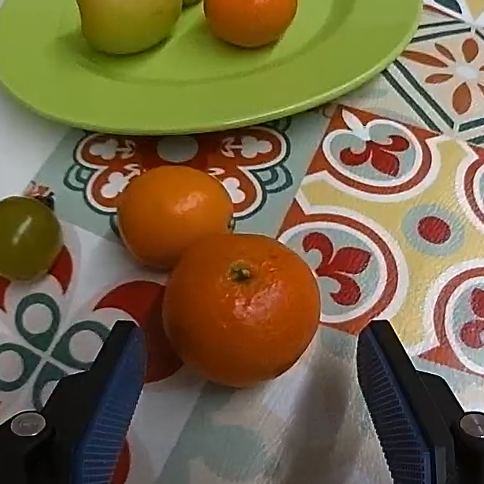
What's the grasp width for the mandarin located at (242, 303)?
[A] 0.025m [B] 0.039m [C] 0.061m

[B]

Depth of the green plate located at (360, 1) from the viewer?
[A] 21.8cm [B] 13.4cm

[A]

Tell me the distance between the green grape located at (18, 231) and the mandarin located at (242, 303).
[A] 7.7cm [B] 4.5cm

[A]

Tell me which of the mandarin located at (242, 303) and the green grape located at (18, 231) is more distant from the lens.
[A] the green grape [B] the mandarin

[A]

